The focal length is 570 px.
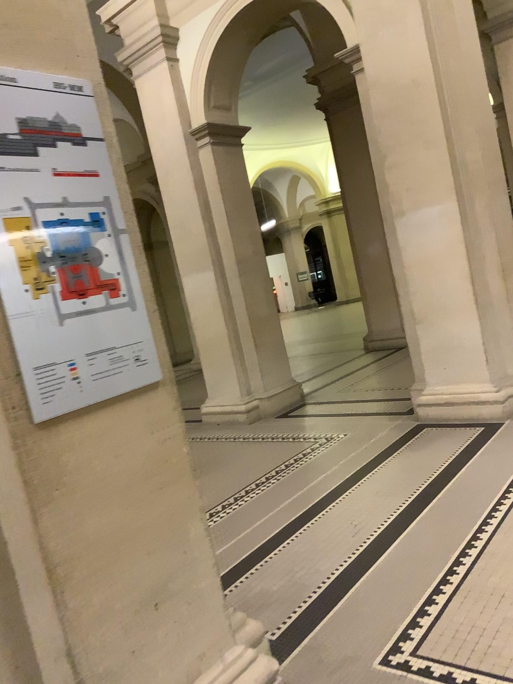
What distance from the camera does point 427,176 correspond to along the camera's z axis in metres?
4.47

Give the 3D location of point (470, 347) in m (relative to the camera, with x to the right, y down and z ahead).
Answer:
(1.70, 0.10, 4.51)

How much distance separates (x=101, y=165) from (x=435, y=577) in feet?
6.91

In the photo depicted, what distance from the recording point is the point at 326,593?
2510 mm

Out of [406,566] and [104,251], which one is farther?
[406,566]

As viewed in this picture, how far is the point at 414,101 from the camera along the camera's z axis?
14.6 feet

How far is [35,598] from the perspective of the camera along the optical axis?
4.73ft

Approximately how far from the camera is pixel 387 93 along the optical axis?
14.9 feet

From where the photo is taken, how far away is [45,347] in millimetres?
1467

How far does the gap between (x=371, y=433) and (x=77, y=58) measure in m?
3.87

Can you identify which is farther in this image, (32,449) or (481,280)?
(481,280)

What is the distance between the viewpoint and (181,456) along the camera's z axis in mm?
1784

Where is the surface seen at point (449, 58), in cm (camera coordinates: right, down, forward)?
(150, -214, 443)

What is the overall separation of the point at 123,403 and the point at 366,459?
2868 millimetres

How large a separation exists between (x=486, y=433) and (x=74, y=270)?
11.5 feet

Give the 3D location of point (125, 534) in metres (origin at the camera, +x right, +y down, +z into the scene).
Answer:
(-0.36, 0.56, 1.59)

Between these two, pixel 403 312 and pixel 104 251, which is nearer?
pixel 104 251

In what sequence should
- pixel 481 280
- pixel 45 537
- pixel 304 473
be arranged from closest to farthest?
pixel 45 537
pixel 304 473
pixel 481 280

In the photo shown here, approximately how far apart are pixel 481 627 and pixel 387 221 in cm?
342

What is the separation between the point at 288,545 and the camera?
3.07m

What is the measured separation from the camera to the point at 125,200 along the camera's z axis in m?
1.77

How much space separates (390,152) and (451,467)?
253 cm

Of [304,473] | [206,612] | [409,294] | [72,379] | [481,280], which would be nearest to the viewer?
[72,379]
